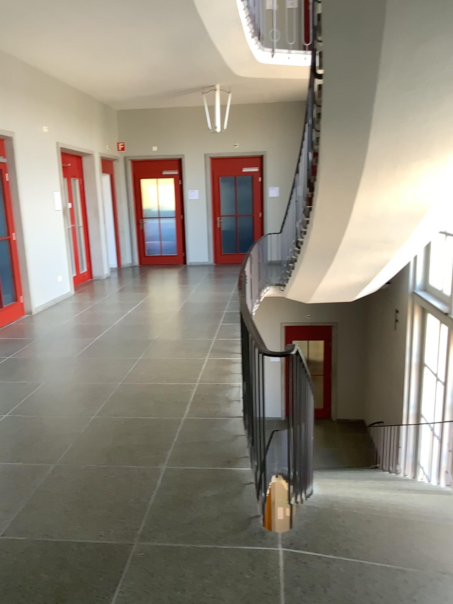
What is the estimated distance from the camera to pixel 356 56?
3.30 metres

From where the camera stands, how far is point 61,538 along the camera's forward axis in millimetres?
2414

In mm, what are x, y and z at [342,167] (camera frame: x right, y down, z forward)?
(1040, -1140, 4477)

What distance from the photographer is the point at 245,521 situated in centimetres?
250

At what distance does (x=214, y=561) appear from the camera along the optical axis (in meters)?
2.23

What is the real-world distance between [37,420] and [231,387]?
1.54 meters

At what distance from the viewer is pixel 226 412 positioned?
3.76 meters

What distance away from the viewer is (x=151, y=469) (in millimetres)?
3002

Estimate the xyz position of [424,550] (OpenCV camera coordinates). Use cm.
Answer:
(91, 116, 230)

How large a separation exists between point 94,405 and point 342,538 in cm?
223

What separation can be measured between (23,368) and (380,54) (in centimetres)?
399

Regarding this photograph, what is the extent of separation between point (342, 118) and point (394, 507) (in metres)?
2.80

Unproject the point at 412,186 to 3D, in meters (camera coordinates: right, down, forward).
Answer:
(1.75, -1.02, 4.70)

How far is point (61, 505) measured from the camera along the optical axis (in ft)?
8.75

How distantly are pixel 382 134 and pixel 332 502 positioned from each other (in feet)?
9.19

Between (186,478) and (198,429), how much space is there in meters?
0.62

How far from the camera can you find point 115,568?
2.20 m

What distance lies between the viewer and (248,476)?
2922mm
